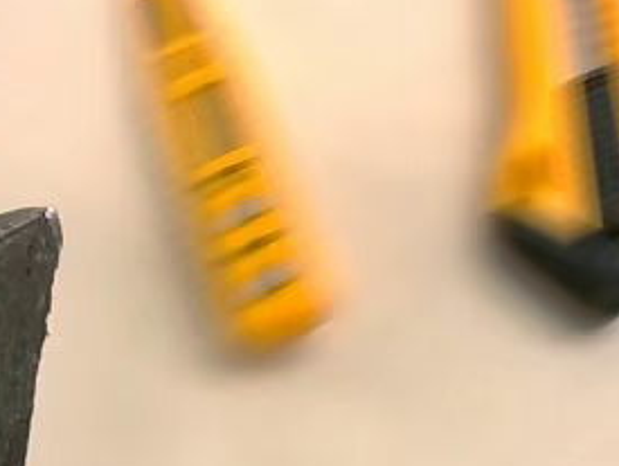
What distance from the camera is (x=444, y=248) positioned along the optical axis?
163 millimetres

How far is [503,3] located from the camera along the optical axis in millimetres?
201

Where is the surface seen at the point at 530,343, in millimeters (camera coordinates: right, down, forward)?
(38, 19, 153)

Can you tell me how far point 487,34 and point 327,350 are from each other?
8.6 centimetres

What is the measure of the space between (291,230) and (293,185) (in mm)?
14

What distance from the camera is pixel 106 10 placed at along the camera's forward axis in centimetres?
19.0

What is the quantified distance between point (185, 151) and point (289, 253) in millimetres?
31

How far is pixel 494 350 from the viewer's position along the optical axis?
0.152 meters

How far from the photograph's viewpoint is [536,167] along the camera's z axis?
0.172 meters

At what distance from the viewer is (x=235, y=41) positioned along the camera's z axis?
18.8 cm

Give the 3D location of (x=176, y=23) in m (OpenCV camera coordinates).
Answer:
(-0.028, -0.043, 0.189)

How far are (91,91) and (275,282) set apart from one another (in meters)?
0.058

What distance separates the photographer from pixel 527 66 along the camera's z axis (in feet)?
0.614

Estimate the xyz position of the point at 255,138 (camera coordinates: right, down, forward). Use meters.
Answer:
(-0.010, -0.018, 0.170)

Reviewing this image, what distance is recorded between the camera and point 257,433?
0.452ft

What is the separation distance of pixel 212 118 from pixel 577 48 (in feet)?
0.265

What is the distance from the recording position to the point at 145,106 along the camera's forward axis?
17.6 centimetres

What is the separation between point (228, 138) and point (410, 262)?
4.2 centimetres
